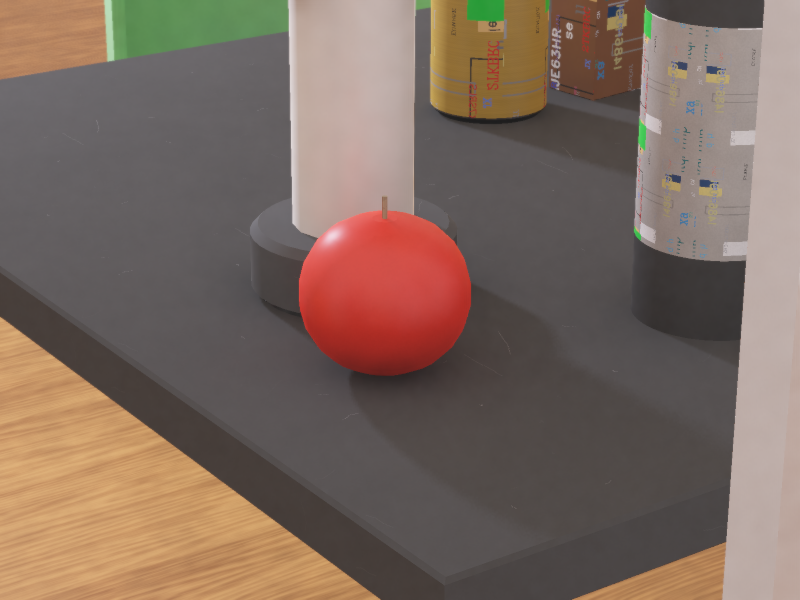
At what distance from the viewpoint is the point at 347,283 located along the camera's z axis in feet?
2.90

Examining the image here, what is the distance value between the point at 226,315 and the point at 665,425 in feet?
0.76

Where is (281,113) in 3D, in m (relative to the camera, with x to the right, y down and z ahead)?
(-0.075, -0.118, 1.299)

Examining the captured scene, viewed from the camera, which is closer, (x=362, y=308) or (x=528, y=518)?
(x=528, y=518)

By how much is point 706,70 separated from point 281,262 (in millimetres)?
220

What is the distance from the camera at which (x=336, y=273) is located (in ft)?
2.91

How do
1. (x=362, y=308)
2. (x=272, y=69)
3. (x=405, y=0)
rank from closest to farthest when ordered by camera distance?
(x=362, y=308) → (x=405, y=0) → (x=272, y=69)

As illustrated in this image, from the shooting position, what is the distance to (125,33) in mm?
2781

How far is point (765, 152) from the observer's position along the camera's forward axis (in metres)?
0.55

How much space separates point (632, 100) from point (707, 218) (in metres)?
0.40

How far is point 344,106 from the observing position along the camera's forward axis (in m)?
0.96

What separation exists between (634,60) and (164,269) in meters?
0.43

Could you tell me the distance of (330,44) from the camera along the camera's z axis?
3.107 feet

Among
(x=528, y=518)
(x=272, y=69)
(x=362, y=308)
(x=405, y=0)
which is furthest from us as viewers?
(x=272, y=69)

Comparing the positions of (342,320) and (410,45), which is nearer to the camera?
(342,320)

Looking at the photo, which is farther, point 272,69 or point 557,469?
point 272,69

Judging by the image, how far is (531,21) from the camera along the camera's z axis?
4.131 ft

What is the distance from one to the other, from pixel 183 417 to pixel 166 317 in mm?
94

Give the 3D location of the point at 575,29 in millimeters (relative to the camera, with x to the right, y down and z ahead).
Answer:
(113, -175, 1322)

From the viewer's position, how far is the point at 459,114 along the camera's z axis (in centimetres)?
127.8

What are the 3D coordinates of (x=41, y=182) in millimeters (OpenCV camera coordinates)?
(-205, -67, 1171)

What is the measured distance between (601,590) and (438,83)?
959 mm

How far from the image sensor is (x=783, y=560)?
58.3 cm
